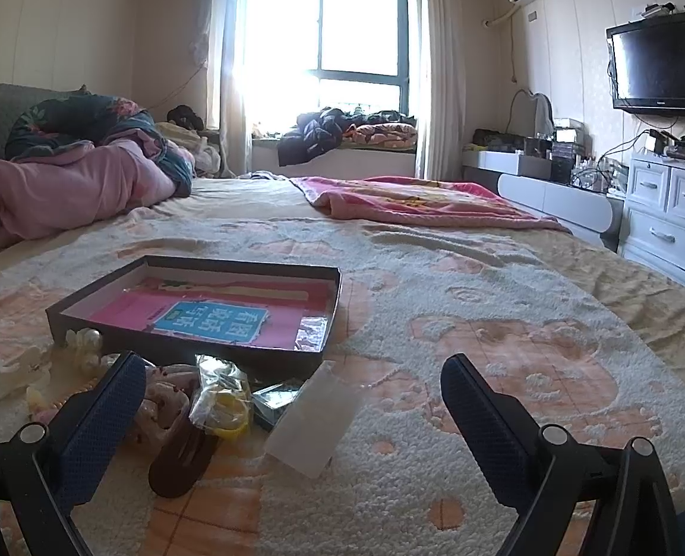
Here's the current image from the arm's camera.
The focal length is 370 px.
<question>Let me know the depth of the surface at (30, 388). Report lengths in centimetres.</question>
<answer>About 19.6 centimetres from the camera.</answer>
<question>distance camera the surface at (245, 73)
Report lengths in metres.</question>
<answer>The surface at (245, 73) sits about 2.450 metres away.</answer>
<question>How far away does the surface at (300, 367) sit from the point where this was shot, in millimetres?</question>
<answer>Roughly 288 millimetres.</answer>
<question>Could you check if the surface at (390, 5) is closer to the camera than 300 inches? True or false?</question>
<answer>True</answer>
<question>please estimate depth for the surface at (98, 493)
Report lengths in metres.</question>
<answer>The camera is 0.158 metres from the surface at (98, 493).</answer>
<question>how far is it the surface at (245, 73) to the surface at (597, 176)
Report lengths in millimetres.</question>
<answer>That's roughly 2592 millimetres.</answer>
